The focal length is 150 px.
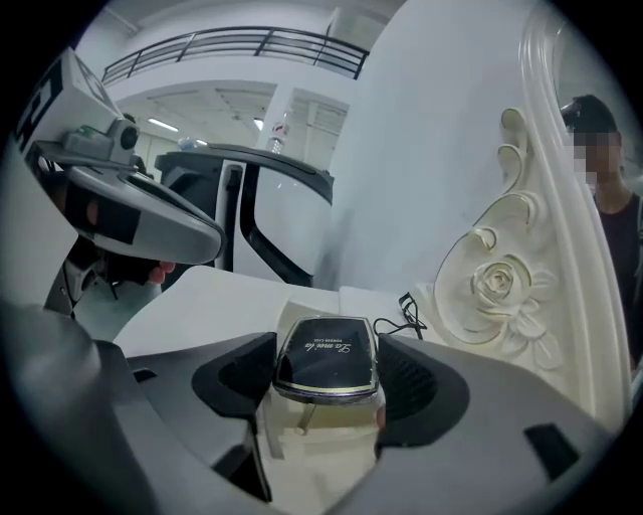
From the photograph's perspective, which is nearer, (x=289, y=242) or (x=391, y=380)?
(x=391, y=380)

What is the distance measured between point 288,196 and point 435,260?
405mm

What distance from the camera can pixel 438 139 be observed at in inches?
8.81

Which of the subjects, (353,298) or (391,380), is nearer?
(391,380)

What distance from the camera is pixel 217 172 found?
1.147 feet

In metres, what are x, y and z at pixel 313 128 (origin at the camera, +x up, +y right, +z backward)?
(2.473, -0.214, -2.304)

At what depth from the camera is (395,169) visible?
1.250 ft

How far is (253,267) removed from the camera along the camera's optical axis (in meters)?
0.468

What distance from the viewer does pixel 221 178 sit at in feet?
1.175

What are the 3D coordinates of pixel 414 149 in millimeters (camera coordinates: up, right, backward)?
(282, 224, -301)

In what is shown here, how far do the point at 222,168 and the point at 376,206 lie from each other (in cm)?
48.3

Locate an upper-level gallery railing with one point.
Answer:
(251, 46)

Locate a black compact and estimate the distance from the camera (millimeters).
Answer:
[327, 353], 82 millimeters

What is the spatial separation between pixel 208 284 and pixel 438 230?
0.442 m

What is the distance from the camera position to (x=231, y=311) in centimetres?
21.8

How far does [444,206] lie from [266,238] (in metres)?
0.456

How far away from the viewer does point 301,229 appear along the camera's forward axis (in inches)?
19.20

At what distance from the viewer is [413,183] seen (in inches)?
11.95
